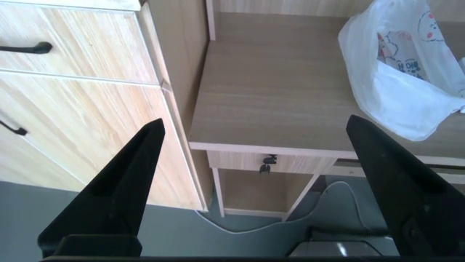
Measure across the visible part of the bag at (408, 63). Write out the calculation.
Physical size ≈ 21.7 cm
Edges: (355, 99), (444, 40)
Apparent size = √((444 − 355)² + (99 − 40)²) = 107 px
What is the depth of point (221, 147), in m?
0.47
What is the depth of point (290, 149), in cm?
46.2
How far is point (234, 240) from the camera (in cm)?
101.7
